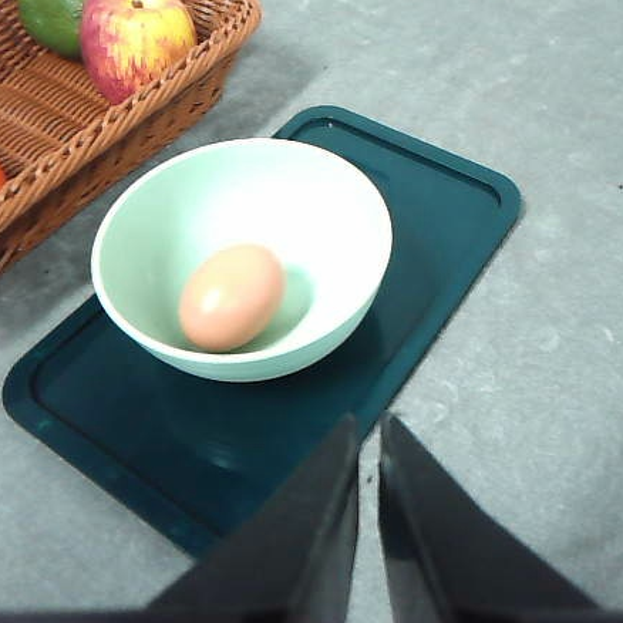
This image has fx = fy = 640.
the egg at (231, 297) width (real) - 5.8 centimetres.
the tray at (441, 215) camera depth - 38.0 centimetres.
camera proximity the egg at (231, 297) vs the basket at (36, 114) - The egg.
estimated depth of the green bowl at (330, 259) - 33.3 centimetres.
